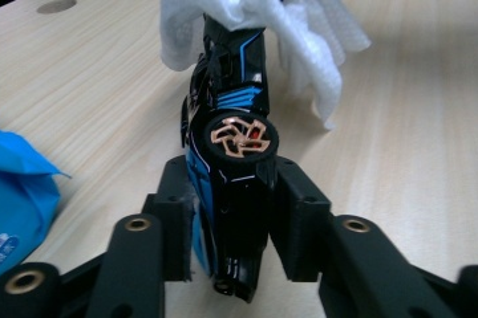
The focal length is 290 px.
the toy car camera range: 0.078m
the toy car span: 0.089m
true width of the toy car: 0.027m
